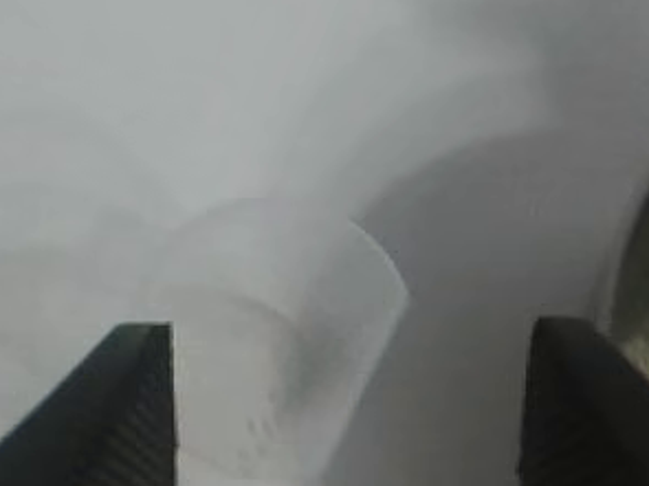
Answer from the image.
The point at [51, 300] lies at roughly 35 cm from the camera.
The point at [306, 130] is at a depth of 39 cm.
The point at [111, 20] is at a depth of 39 cm.
